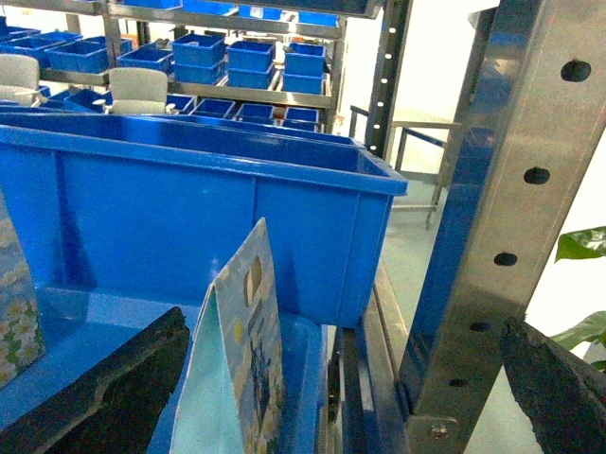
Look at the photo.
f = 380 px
Verify: the surface at <133, 427> has smaller depth from the camera than the surface at <402, 13>. yes
Verify: the surface at <134, 439> has smaller depth from the camera than the surface at <354, 323>. yes
Verify: the surface at <264, 298> has smaller depth from the camera than the surface at <56, 187>. yes
Where along the depth axis is the surface at <83, 250>, counting from the camera? Use a full sentence. The surface at <83, 250> is at a depth of 0.383 m.
